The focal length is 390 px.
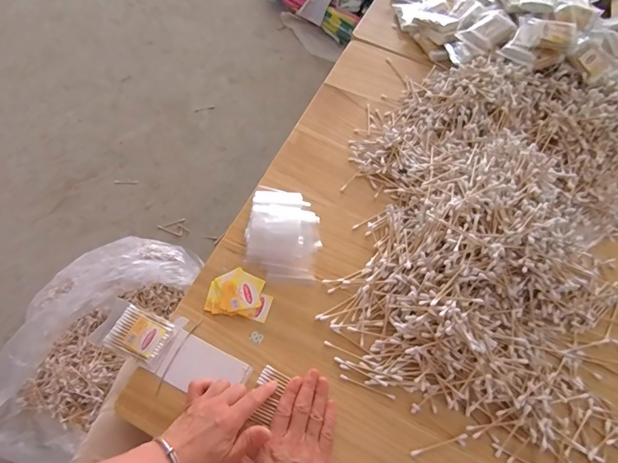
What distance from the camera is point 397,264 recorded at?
0.533 m

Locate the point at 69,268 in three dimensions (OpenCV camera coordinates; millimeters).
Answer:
(-592, 92, 925)

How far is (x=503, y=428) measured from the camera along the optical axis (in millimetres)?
459

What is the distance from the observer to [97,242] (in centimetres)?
105.4

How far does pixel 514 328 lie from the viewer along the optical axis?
19.86 inches

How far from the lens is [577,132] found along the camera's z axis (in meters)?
0.656

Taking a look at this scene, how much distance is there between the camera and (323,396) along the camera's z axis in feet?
1.500

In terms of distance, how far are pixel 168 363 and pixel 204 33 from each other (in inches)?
54.84

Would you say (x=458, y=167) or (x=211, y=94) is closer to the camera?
(x=458, y=167)

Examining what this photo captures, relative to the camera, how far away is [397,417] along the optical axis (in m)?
0.463

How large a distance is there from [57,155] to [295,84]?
2.720 feet

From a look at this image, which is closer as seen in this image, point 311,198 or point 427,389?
point 427,389

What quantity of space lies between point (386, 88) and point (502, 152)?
0.234 metres

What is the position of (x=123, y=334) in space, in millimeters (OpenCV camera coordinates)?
(-232, 129, 471)

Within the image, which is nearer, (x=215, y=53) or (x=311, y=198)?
(x=311, y=198)

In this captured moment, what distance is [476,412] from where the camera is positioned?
1.550 feet

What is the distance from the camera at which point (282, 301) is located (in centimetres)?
51.7

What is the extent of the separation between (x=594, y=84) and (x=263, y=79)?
103.0cm

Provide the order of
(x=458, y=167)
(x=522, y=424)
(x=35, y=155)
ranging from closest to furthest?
(x=522, y=424)
(x=458, y=167)
(x=35, y=155)

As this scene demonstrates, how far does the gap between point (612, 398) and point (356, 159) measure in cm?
44.1

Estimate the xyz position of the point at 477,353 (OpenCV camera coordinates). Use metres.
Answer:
(0.195, 0.143, 0.477)

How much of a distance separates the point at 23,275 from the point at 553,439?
3.941 ft

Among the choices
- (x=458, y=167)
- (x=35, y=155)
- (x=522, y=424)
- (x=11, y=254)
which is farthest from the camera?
(x=35, y=155)
